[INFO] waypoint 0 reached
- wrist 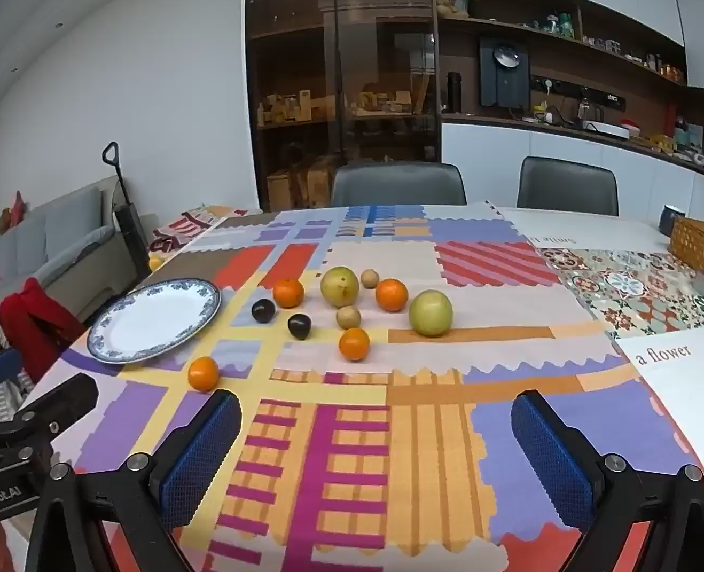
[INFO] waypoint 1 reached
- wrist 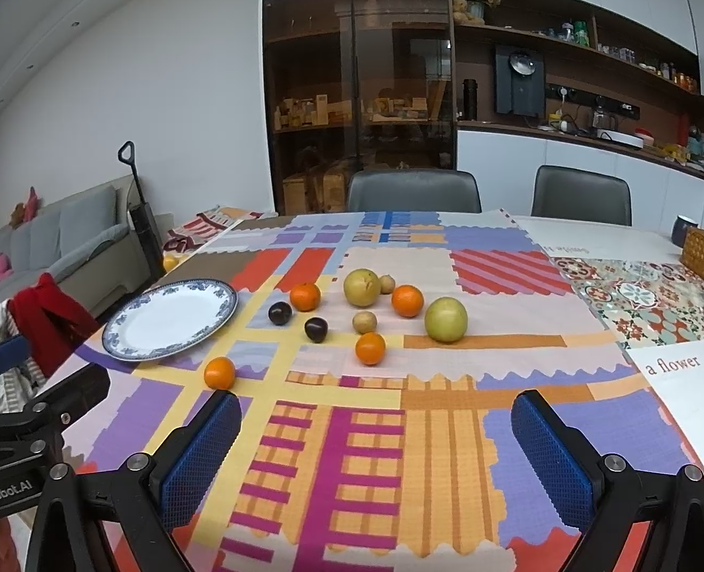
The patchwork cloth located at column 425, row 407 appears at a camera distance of 0.3 m.
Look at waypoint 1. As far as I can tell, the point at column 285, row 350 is 0.4 m from the camera.
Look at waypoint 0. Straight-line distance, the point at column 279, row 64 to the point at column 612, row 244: 1.6 m.
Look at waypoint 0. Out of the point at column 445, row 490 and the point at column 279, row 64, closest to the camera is the point at column 445, row 490.
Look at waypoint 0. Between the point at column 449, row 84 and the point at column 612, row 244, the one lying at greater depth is the point at column 449, row 84.
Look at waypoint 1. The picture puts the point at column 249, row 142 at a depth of 1.7 m.
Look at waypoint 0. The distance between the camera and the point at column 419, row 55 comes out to 1.3 m.
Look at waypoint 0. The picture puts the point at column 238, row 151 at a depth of 1.7 m.
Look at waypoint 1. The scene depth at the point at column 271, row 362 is 0.3 m.
